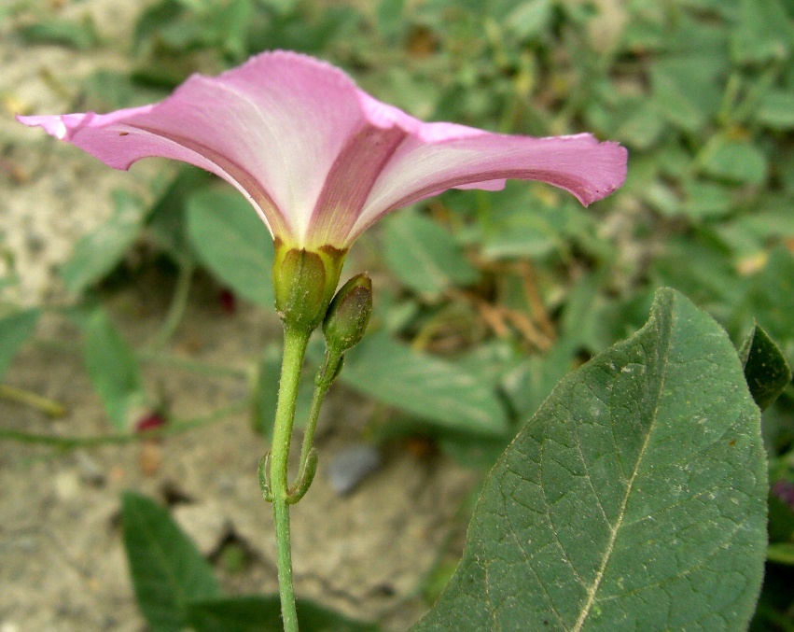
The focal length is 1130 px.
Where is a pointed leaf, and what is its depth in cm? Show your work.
Pixel: (624, 498)
Edge pixels: (507, 629), (739, 363)
Apparent size = √((739 - 507)² + (629 - 363)²) = 353 px
Physical size ≈ 1.5 cm
Distance from the camera = focal length × physical size / apparent size = 1130 × 1.5 / 353 = 4.8 cm
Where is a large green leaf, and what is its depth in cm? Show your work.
Pixel: (266, 615)
Edge pixels: (188, 611), (378, 628)
Apparent size = √((378 - 188)² + (628 - 611)²) = 191 px
Physical size ≈ 1.2 cm
Distance from the camera = focal length × physical size / apparent size = 1130 × 1.2 / 191 = 7.1 cm
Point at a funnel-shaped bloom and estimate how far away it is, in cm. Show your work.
Pixel: (326, 149)
Edge pixels: (18, 117), (624, 177)
Apparent size = √((624 - 18)² + (177 - 117)²) = 609 px
Physical size ≈ 2.5 cm
Distance from the camera = focal length × physical size / apparent size = 1130 × 2.5 / 609 = 4.6 cm
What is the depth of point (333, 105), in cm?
4.3
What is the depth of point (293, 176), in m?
0.048
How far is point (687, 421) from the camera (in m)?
0.047
